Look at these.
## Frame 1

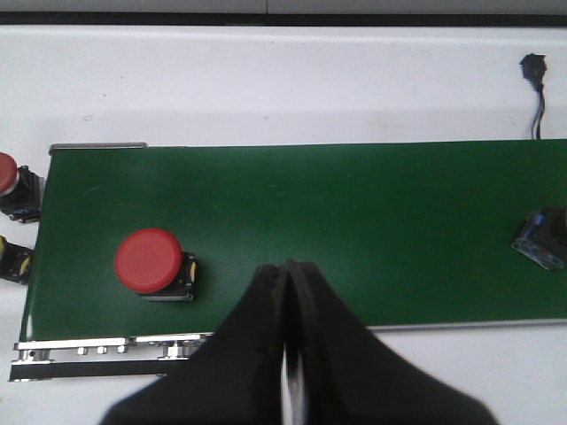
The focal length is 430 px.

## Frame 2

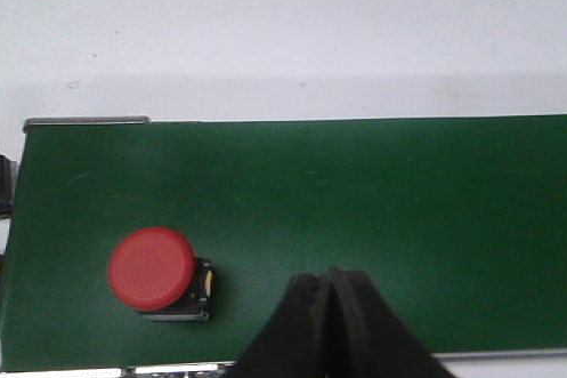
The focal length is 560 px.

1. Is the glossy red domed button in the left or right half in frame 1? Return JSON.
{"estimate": "left"}
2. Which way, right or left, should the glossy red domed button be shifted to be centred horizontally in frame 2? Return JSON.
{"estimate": "right"}
